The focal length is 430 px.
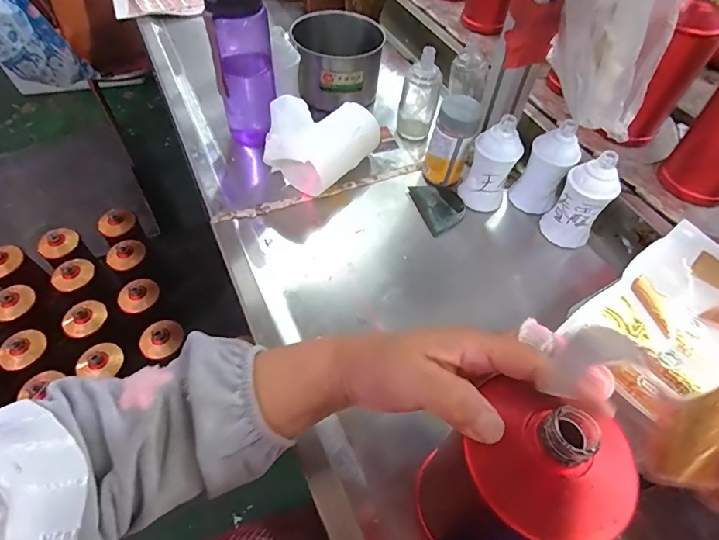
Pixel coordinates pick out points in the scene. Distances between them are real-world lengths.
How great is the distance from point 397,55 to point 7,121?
1.725m

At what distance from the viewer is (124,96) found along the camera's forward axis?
69.21 inches

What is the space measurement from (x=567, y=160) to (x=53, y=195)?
4.705 ft

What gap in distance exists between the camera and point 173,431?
27.2 centimetres

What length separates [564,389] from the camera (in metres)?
0.224

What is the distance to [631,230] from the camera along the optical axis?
534mm

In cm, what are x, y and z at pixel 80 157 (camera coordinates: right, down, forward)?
(-89.0, -35.8, 137.6)

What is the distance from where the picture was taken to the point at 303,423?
29.3 cm

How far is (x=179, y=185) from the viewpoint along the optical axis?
1.590m

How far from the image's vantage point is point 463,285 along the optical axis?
61.7 centimetres

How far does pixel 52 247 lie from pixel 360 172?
85.9cm

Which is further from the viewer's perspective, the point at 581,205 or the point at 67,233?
the point at 67,233

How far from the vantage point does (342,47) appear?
0.679 meters

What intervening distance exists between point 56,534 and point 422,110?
65.5 centimetres

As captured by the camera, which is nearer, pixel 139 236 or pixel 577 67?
pixel 577 67

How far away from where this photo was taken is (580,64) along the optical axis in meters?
0.430

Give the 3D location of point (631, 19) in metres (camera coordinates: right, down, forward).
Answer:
(0.230, -0.212, 0.363)

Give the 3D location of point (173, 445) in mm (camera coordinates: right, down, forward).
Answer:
(-117, 111, 273)

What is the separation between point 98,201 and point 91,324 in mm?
615

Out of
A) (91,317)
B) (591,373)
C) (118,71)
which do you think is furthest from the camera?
(118,71)

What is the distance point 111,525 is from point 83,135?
59.13 inches

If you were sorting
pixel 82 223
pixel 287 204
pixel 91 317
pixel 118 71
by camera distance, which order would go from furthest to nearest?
1. pixel 82 223
2. pixel 118 71
3. pixel 91 317
4. pixel 287 204

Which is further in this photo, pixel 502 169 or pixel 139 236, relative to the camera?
pixel 139 236
